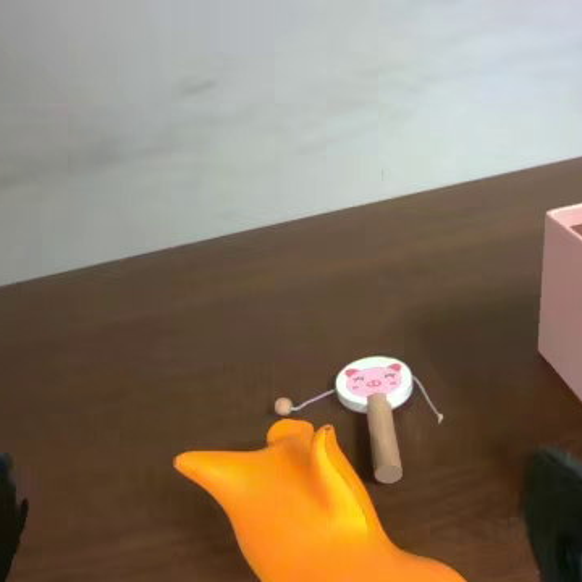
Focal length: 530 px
Aligning the fingers with the orange toy, as seen in the wrist camera, takes a vertical move of 10 cm down.
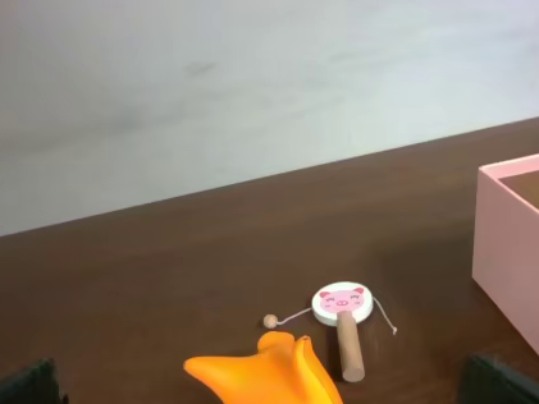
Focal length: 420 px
Aligning the fingers with the orange toy, as seen in the wrist camera, takes a vertical move of 10 cm down.
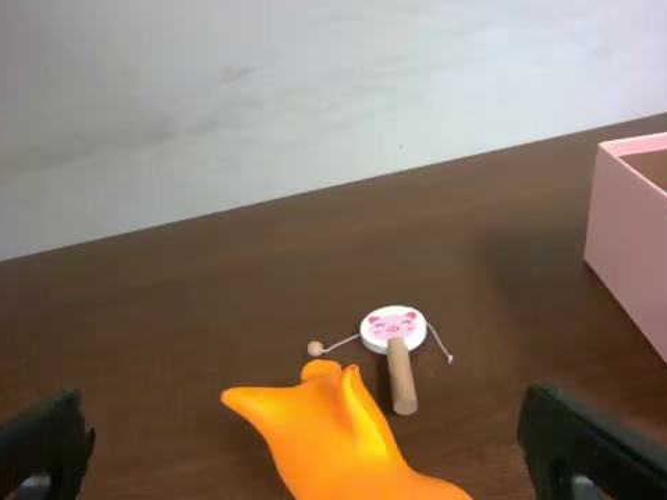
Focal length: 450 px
Aligning the fingers with the orange toy, as seen in the wrist camera, takes a vertical move of 10 cm down.
